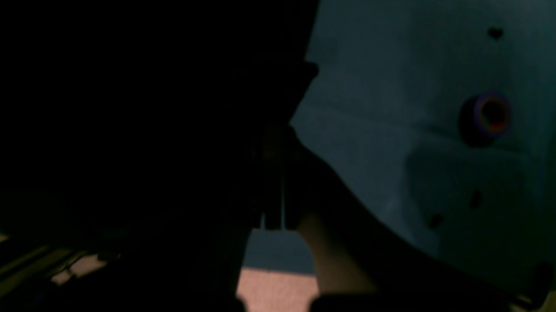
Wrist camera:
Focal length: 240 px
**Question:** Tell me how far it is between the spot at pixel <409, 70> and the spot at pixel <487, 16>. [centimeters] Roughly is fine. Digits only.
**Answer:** 13

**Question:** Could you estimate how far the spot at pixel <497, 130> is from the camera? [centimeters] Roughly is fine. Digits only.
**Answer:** 26

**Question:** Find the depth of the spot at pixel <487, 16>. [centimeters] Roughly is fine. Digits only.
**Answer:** 27

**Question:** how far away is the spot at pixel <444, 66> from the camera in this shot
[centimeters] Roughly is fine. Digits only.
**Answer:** 26

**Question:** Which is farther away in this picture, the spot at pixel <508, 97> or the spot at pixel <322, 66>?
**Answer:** spot at pixel <508, 97>

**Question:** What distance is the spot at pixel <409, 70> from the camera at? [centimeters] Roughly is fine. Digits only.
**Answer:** 25

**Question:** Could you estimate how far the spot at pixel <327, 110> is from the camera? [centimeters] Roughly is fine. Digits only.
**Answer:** 23

